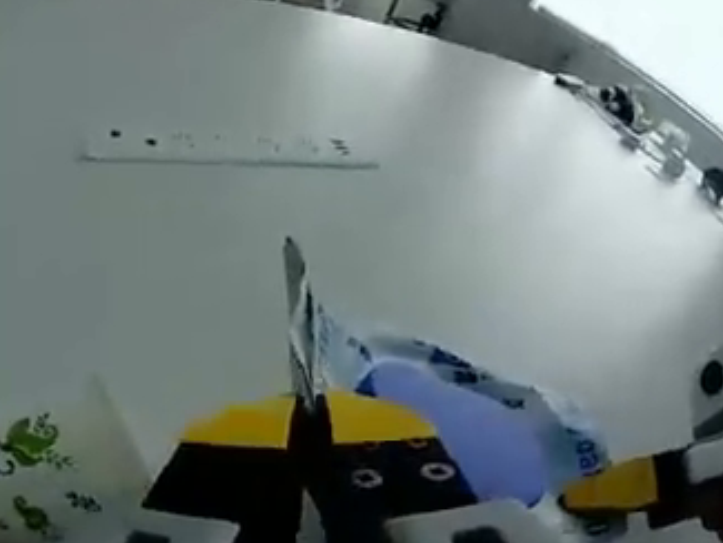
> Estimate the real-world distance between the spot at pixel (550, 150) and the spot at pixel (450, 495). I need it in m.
0.795 m
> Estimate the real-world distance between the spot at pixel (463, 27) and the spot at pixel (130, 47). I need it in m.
2.821 m
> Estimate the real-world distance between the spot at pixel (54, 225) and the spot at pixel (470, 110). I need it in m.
0.668 m
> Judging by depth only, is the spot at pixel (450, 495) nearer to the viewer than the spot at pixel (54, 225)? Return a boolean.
True
